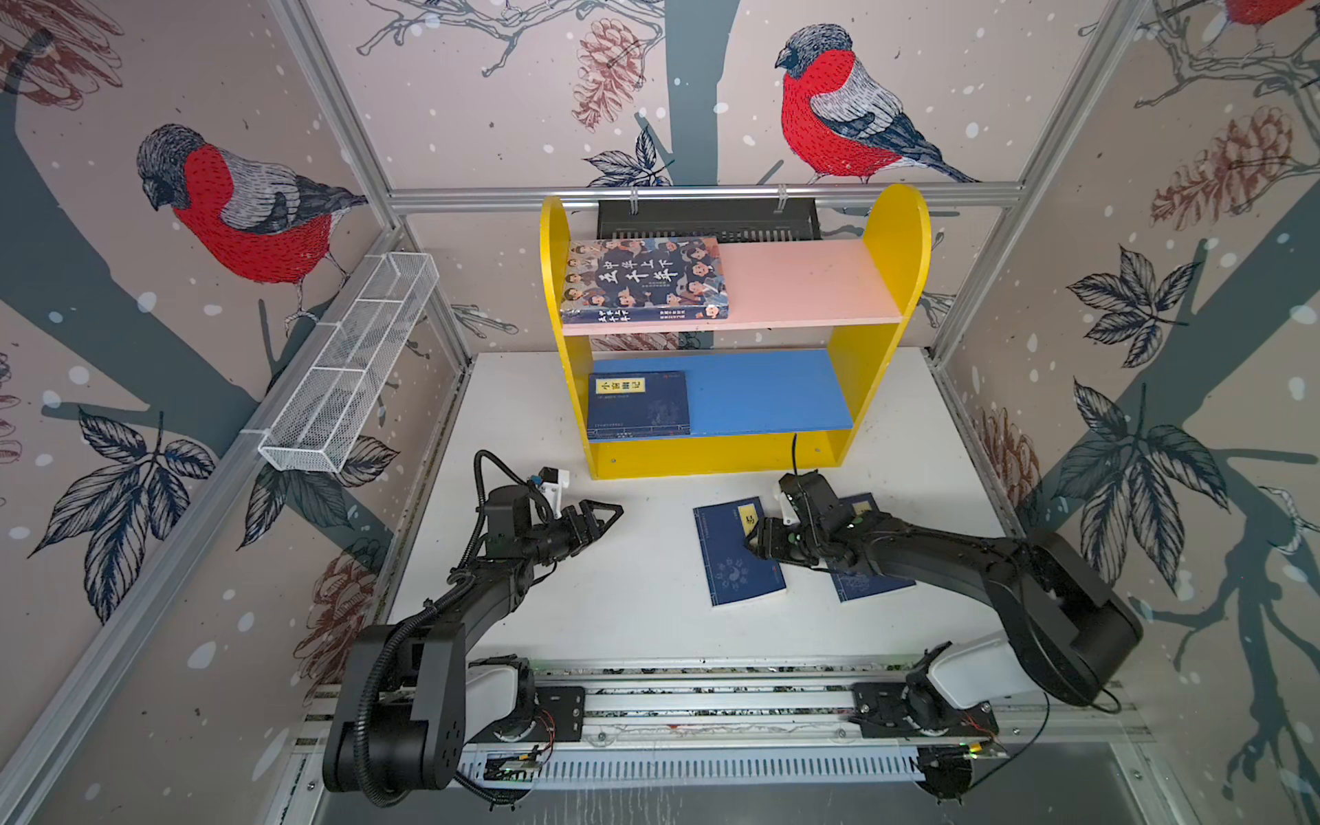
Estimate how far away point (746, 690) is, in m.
0.774
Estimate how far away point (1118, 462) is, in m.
0.749
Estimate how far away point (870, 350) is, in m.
0.770
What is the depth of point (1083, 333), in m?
0.808
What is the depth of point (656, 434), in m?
0.891
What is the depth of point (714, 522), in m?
0.944
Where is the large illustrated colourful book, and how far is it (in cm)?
(609, 279), 73.1 cm
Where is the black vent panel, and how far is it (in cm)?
(797, 219), 92.9 cm
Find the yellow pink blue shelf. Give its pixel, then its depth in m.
(751, 411), 0.923 m
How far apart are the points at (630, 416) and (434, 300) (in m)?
0.559
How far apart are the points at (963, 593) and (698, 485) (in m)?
0.551
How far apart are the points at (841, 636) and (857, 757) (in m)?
0.164
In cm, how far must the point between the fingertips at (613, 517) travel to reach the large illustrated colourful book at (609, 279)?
40.3
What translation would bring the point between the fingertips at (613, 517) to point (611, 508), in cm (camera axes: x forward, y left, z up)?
-3.8, -0.1, 2.4
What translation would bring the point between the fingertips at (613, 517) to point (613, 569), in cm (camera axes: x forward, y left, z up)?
2.2, 0.3, -9.8
